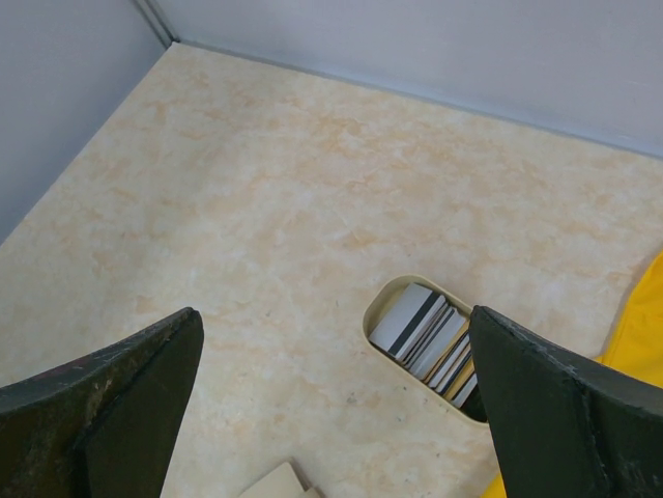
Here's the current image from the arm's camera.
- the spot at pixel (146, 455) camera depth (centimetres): 11
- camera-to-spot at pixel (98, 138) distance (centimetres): 83
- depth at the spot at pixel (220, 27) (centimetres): 82
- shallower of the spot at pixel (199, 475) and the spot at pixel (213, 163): spot at pixel (199, 475)
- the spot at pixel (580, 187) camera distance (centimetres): 56
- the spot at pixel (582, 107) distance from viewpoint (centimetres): 56
